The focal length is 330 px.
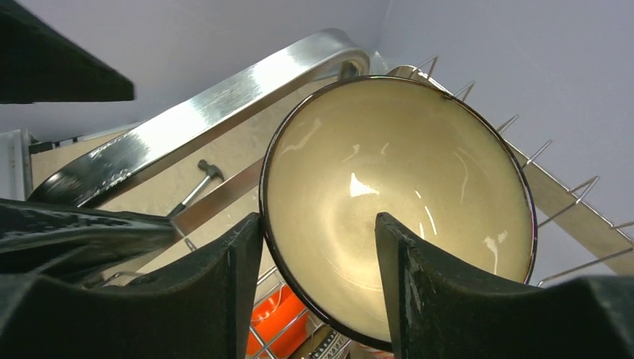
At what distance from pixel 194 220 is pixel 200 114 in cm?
6.0

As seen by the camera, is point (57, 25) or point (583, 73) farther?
point (57, 25)

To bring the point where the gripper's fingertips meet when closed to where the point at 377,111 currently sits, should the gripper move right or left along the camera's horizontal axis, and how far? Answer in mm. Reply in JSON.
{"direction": "right", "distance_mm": 31}

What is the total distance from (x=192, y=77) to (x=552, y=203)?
24.25 inches

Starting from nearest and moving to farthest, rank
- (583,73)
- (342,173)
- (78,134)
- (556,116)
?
(342,173) → (583,73) → (556,116) → (78,134)

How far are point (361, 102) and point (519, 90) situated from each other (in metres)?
0.42

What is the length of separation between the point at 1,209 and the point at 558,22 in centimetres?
53.7

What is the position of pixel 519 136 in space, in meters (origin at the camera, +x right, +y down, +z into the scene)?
(0.306, -0.076, 0.502)

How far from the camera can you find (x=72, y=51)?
0.14 metres

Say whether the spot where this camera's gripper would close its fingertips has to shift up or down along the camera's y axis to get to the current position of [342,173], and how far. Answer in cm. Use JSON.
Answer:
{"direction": "up", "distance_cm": 2.1}

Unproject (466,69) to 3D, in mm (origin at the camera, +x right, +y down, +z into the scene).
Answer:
(247, -199, 554)

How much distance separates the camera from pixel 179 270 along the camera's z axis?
3.22 inches

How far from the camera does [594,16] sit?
1.207ft

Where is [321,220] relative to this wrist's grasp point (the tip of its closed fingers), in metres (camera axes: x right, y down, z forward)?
(0.001, 0.003, 0.018)

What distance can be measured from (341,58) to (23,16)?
13.7cm

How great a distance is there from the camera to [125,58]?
53.4cm

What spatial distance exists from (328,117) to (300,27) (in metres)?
0.54

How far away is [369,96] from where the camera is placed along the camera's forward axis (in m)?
0.17

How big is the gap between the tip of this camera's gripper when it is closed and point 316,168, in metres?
0.03

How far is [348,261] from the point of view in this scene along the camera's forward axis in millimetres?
168

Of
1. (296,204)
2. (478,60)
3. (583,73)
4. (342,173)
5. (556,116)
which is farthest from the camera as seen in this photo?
(478,60)

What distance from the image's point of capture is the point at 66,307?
3.8 centimetres

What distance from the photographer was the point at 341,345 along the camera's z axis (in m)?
0.36

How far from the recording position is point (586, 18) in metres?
0.37

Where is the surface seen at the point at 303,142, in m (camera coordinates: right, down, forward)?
(-0.010, -0.021, 0.162)
